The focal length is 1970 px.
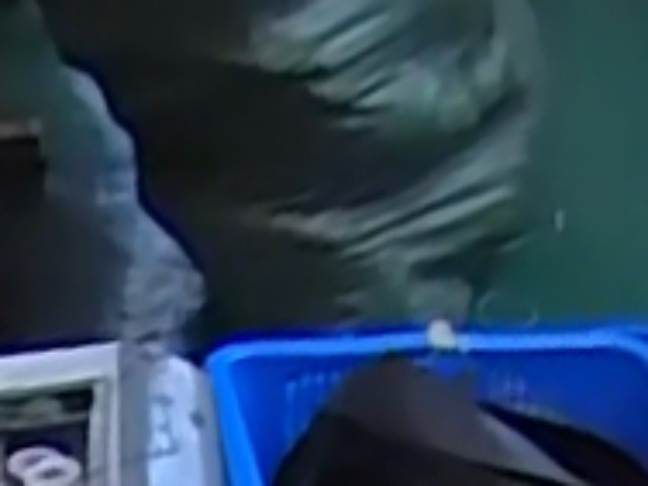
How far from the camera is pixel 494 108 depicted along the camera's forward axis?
7.325 feet

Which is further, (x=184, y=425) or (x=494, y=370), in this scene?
(x=494, y=370)

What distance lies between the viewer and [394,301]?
2.16 meters

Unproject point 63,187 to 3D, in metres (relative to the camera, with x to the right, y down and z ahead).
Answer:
(-0.341, -0.072, 2.582)

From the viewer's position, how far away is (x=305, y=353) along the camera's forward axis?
1.70m

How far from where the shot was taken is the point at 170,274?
7.729 feet

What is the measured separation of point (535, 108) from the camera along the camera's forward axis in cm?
236.0

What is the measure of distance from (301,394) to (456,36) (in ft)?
1.55

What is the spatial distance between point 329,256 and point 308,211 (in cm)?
7.2

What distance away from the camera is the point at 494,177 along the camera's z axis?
224.0 centimetres

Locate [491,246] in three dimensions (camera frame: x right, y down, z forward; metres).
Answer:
(0.186, 0.004, 2.203)

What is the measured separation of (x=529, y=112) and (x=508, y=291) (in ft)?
0.74

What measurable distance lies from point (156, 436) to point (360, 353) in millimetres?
910

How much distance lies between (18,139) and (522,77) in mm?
703

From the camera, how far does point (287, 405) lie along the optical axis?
1717 millimetres

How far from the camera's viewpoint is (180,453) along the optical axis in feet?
2.52

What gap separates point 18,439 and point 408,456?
28.83 inches

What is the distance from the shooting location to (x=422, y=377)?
5.514 feet

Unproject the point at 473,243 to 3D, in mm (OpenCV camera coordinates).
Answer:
(167, 0, 2200)
